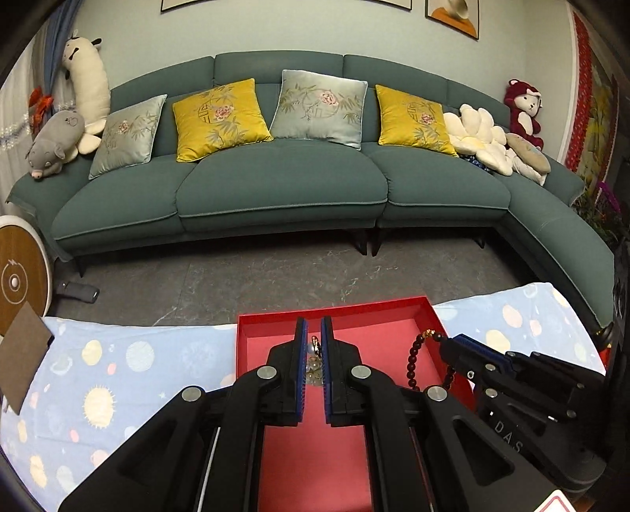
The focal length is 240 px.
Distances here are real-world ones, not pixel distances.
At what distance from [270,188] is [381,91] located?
88.5 cm

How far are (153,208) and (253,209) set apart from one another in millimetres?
348

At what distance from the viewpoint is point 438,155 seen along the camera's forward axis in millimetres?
950

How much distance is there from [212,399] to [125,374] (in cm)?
29.2

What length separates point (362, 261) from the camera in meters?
1.01

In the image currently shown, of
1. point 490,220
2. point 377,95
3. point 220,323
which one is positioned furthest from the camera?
point 377,95

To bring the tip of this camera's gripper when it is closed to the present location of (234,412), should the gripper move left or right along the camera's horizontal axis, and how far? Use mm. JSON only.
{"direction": "left", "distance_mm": 23}

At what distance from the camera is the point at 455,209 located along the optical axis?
82.3 cm

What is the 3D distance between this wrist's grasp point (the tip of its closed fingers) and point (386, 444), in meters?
0.09

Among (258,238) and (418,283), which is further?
(258,238)

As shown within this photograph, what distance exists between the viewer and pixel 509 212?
33.96 inches

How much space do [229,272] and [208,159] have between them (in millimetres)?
461

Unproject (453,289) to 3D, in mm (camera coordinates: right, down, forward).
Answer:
(568, 103, 901)

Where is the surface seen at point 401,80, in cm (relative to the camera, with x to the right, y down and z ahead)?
(49.2, -106.3, 104.9)

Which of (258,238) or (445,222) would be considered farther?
(258,238)

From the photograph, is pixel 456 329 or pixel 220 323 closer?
pixel 456 329

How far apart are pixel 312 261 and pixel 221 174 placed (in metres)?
0.49

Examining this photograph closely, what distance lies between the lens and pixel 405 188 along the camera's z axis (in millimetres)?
777

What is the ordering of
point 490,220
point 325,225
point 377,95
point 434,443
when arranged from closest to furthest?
point 434,443, point 325,225, point 490,220, point 377,95

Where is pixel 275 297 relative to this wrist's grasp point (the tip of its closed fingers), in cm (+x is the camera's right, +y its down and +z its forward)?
(-14.5, 8.1, 72.0)

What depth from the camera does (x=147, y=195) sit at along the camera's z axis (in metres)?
0.66

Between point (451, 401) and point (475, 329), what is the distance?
0.33 meters

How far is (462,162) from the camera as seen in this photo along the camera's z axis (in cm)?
94.7

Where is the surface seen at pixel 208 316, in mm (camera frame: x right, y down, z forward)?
(-369, 178, 768)

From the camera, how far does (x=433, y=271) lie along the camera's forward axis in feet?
3.21

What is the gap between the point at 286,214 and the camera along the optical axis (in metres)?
0.75

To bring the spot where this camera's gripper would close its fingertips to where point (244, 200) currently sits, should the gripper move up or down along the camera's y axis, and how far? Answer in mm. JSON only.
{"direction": "up", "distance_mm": 230}
